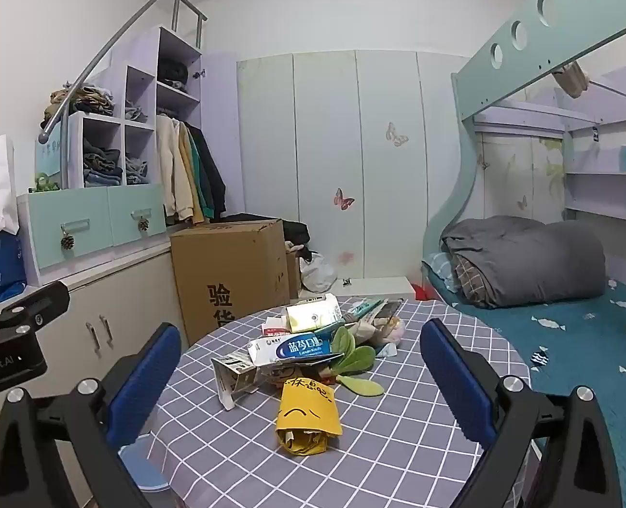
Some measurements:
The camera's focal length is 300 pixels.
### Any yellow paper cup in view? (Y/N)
Y

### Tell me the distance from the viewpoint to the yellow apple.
I don't see the yellow apple anywhere in the frame.

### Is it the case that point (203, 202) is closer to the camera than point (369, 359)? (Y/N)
N

